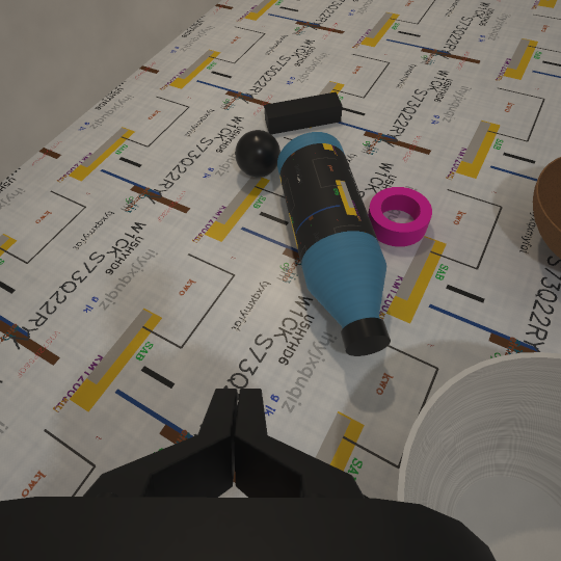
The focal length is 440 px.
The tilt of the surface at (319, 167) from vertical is 86°.
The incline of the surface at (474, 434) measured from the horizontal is 57°.
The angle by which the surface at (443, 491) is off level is 53°.
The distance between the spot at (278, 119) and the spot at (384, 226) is 17.1 cm.
